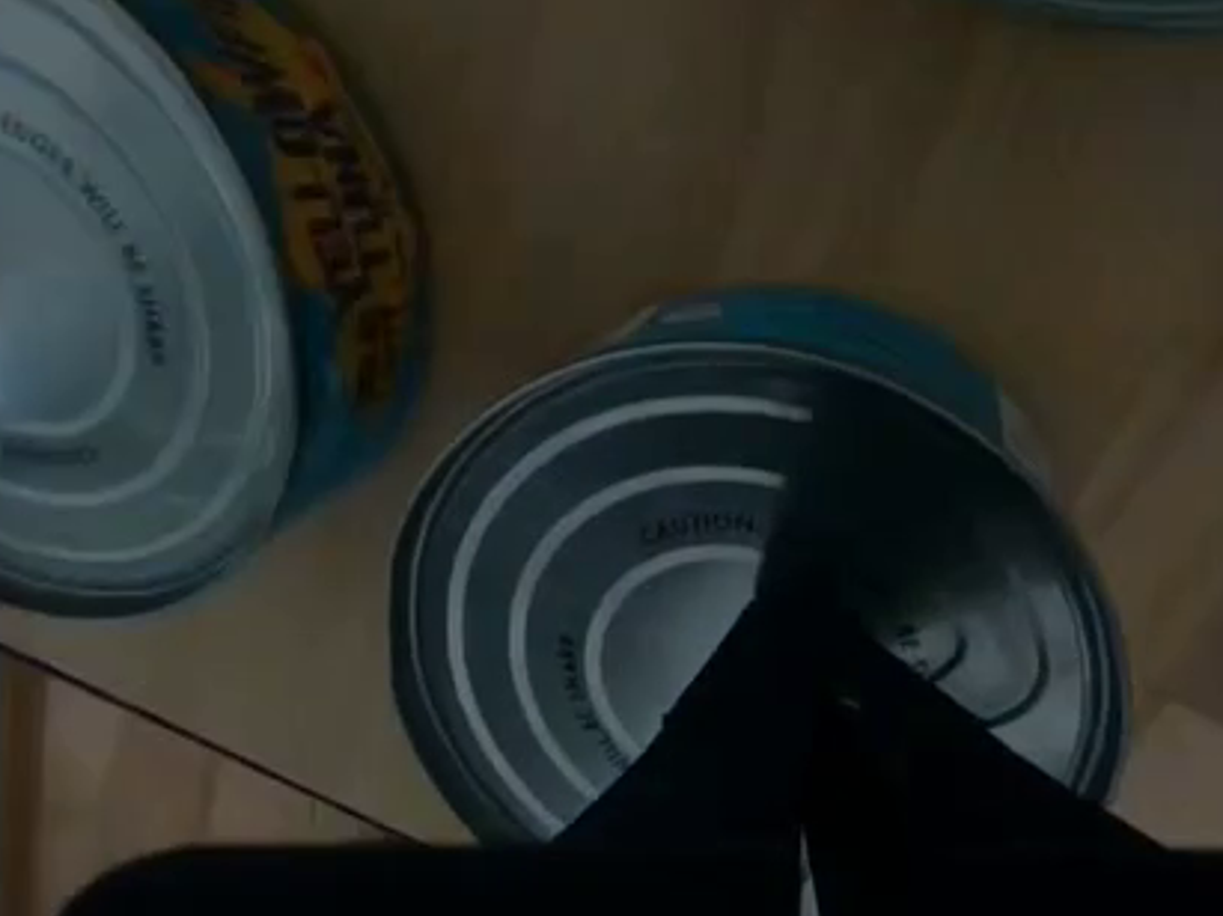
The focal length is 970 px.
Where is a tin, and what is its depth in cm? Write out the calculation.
Pixel: (772, 414)
Opposite edges: (395, 582), (1069, 532)
Size in the image = √((1069 − 395)² + (582 − 532)²) = 676 px
Actual size ≈ 7.9 cm
Distance from the camera = focal length × actual size ÷ size in the image = 970 × 7.9 ÷ 676 = 11.3 cm
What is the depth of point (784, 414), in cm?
10.4
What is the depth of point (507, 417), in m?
0.109
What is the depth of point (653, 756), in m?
0.069
